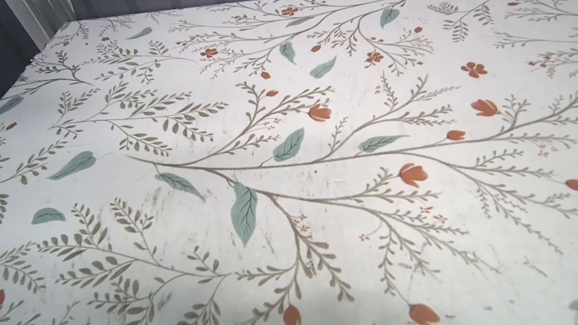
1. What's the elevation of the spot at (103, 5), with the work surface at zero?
Approximately 0.0 cm.
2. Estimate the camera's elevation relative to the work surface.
Approximately 14.7 cm.
